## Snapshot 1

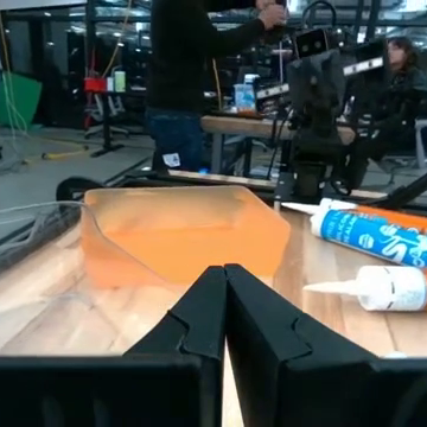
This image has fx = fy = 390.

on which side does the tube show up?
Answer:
right
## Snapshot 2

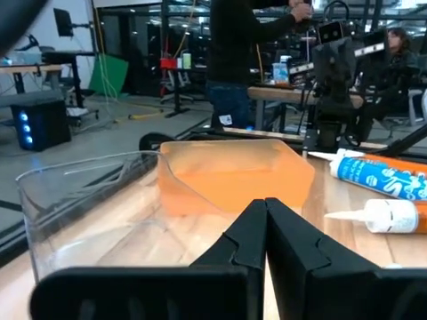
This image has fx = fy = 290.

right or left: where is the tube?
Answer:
right
